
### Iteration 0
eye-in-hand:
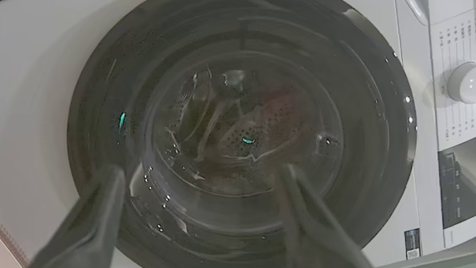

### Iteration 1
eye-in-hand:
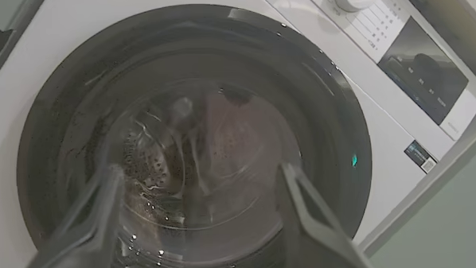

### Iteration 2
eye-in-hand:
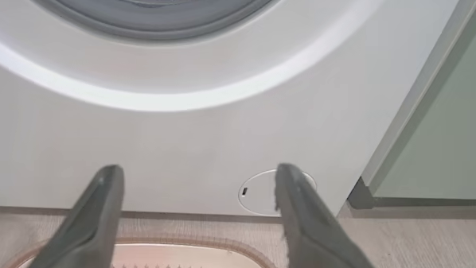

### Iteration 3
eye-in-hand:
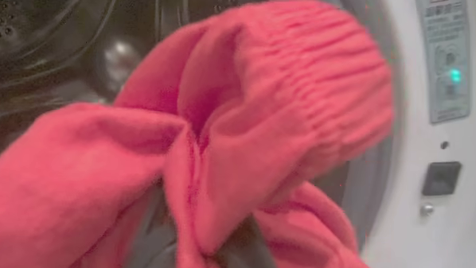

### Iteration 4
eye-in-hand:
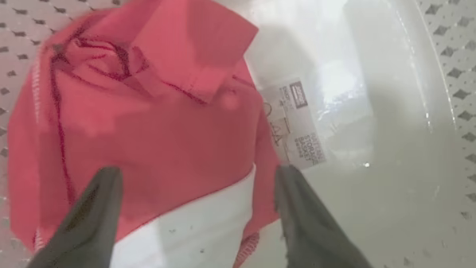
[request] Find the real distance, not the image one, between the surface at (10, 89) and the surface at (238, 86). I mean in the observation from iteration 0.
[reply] approx 32.6 cm
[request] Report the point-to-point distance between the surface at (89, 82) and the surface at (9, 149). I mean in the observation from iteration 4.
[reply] Around 5.2 cm.
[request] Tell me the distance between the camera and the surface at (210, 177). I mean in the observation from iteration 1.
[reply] Approximately 59.2 cm.
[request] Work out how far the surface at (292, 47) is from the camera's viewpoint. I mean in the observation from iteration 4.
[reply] The surface at (292, 47) sits about 24.4 cm away.
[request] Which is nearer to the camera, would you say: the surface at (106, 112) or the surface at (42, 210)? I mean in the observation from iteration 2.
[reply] The surface at (106, 112) is closer.
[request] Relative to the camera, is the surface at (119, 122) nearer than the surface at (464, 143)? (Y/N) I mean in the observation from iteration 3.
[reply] Y
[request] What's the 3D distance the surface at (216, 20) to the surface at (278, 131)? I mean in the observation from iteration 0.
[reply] roughly 19.4 cm
